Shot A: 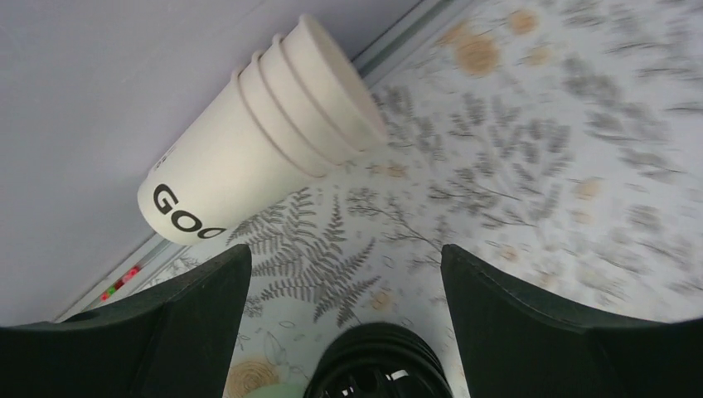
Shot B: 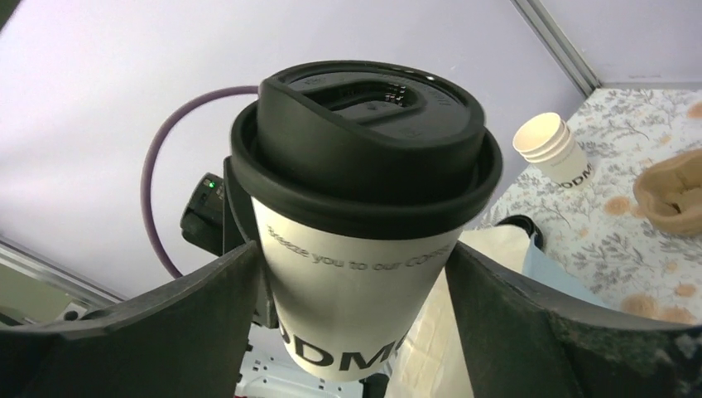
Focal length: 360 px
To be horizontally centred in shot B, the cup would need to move left.
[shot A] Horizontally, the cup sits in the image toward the left.
